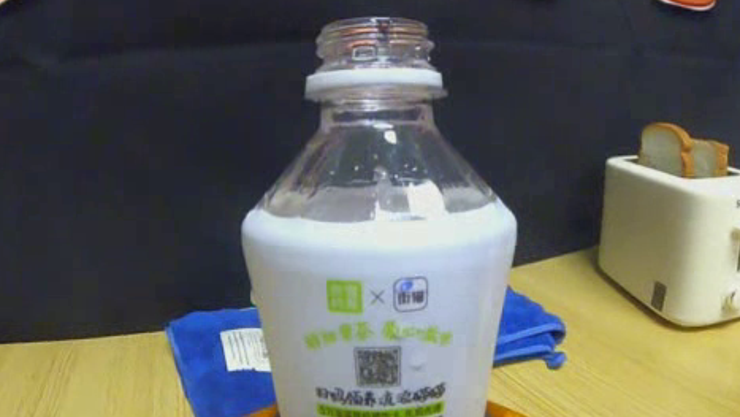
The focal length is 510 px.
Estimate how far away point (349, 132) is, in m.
0.105
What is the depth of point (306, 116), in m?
0.492
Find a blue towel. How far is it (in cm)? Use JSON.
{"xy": [219, 354], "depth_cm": 41.8}
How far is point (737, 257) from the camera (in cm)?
42.5
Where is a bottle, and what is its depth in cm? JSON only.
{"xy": [381, 232], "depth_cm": 9.2}
